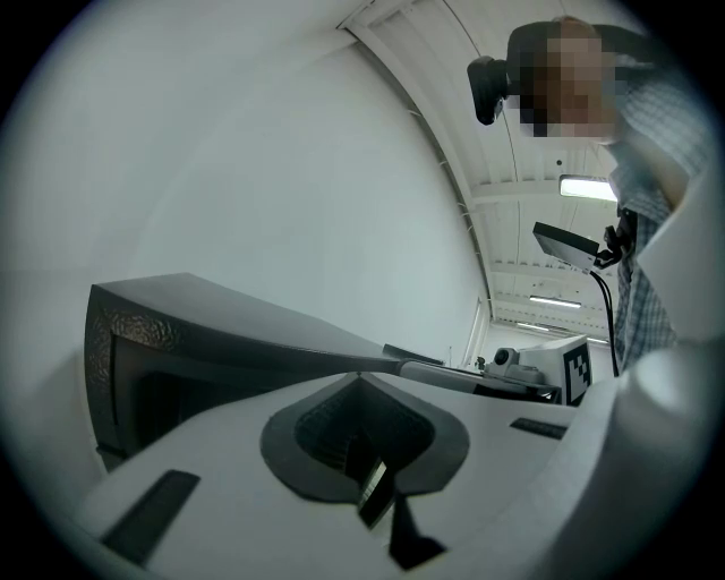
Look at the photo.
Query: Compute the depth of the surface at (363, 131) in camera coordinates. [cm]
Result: 65.7cm, roughly.
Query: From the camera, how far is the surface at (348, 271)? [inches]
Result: Depth: 26.8in.
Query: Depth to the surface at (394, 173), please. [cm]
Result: Roughly 84.1cm.
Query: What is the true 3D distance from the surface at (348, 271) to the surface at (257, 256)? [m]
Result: 0.342m or so.
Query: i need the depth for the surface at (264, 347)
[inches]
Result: 3.8in, roughly.
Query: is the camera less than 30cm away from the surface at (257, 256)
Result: no
